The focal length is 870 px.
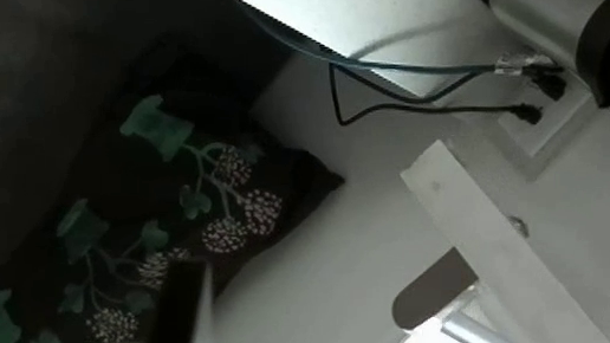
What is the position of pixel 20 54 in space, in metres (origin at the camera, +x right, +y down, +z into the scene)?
(-0.401, -0.164, 1.215)

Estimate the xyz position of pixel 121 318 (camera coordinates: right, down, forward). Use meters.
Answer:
(-0.291, 0.233, 1.353)

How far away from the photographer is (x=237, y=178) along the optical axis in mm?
1283

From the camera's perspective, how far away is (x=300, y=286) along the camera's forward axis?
1350 mm

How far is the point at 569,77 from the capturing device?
3.578 ft

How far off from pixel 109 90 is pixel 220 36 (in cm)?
18.9

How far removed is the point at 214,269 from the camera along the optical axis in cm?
133.6

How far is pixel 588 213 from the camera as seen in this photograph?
42.19 inches

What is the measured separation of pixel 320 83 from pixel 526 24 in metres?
0.53

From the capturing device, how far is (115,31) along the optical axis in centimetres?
125.3

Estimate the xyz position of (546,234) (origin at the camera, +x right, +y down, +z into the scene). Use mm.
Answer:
(304, 80, 1101)

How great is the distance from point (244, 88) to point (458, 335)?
1.14m

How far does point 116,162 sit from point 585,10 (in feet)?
2.42

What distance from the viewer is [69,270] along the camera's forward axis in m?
1.38

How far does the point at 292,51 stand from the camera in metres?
1.44

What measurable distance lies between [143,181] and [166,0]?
27.0 centimetres

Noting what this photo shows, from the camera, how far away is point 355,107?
4.031 feet

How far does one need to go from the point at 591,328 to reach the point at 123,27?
1.09 m
